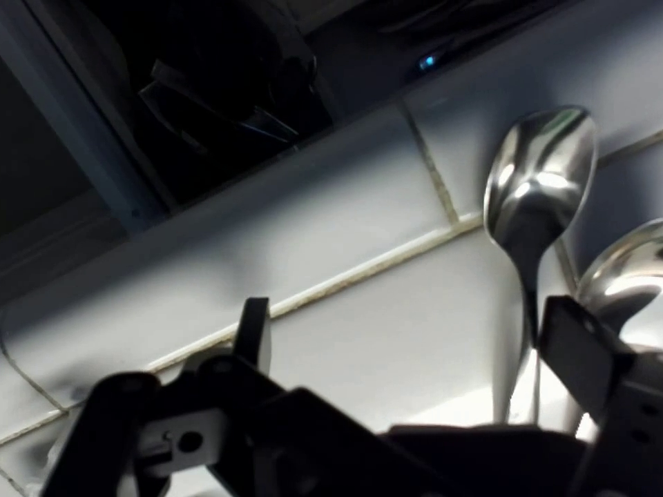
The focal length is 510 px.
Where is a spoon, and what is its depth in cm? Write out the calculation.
Pixel: (630, 275)
Opposite edges: (617, 241), (662, 294)
Apparent span = sqrt((662 - 617)^2 + (294 - 241)^2) = 70 px
Actual span ≈ 2.1 cm
Distance from the camera = focal length * actual span / apparent span = 510 * 2.1 / 70 = 15.3 cm
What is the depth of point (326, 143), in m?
0.160
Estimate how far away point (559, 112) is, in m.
0.144
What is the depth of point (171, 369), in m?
0.180
